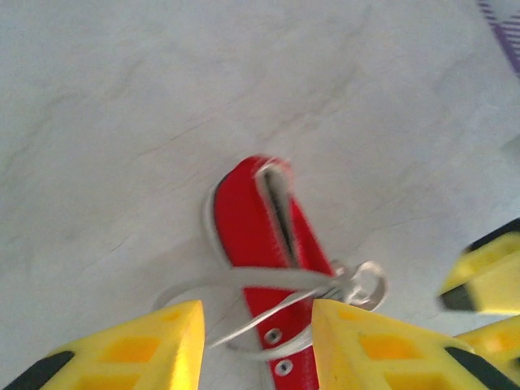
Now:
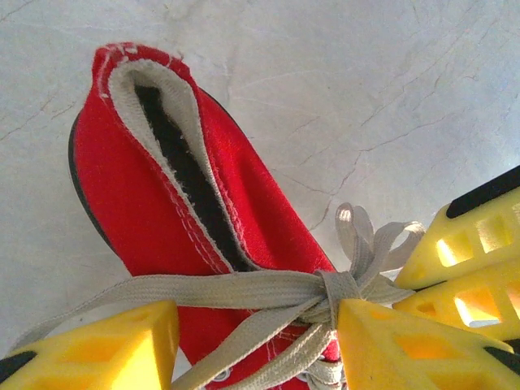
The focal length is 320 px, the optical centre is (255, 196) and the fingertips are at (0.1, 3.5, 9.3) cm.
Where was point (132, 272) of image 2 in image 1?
[233, 264]
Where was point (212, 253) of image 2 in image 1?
[281, 257]
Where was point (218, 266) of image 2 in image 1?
[284, 261]
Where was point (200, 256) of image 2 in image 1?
[275, 255]
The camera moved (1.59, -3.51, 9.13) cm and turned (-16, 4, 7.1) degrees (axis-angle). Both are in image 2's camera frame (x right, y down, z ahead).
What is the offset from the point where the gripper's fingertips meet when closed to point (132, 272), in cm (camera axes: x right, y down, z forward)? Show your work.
Same point in image 1: (233, 264)
Lens distortion: small
With the camera's turn undone = (233, 264) rotated by (16, -4, -7.1) degrees = (214, 177)
Parallax in y = 177 - 272 = -95 px
Pixels from centre = 177 - 196 = -19 px
Depth = (focal length * move down - pixels from centre * move ahead) / parallax = (320 * (-3.51) - (-19) * 9.13) / (-95) = (-1123.2 - (-173.47)) / (-95) = -949.73 / (-95) = 10.0 cm
Right of the camera = (x - centre x) * depth / focal length = (132 - 255) * 10.0 / 320 = -3.8 cm
Down from the camera = (y - centre y) * depth / focal length = (272 - 196) * 10.0 / 320 = 2.4 cm
Offset = (right, down, depth) - fingertips = (-3.8, 2.4, 10.0) - (0.1, 3.5, 9.3) = (-3.9, -1.1, 0.7) cm
Would the fingertips close on that exact spot? maybe
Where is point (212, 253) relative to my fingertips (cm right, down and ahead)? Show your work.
Same point in image 1: (281, 257)
Lens distortion: small
With the camera's turn undone = (281, 257) rotated by (16, -4, -7.1) degrees = (260, 165)
Parallax in y = 165 - 253 = -88 px
Pixels from centre = 165 - 196 = -31 px
Depth = (focal length * move down - pixels from centre * move ahead) / parallax = (320 * (-3.51) - (-31) * 9.13) / (-88) = (-1123.2 - (-283.03)) / (-88) = -840.17 / (-88) = 9.5 cm
Right of the camera = (x - centre x) * depth / focal length = (212 - 255) * 9.5 / 320 = -1.3 cm
Down from the camera = (y - centre y) * depth / focal length = (253 - 196) * 9.5 / 320 = 1.7 cm
Offset = (right, down, depth) - fingertips = (-1.3, 1.7, 9.5) - (0.1, 3.5, 9.3) = (-1.4, -1.8, 0.2) cm
Would the fingertips close on that exact spot? maybe
